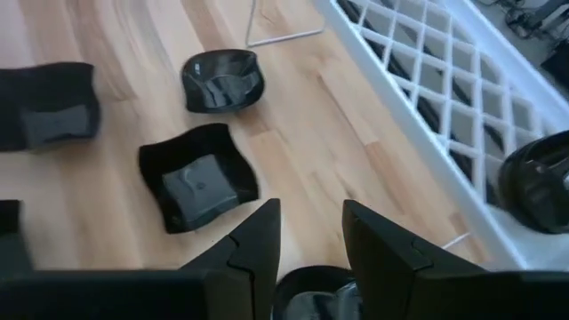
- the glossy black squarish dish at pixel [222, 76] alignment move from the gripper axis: left by 3.2 in, up by 1.2 in
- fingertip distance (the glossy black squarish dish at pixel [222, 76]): 10.1 in
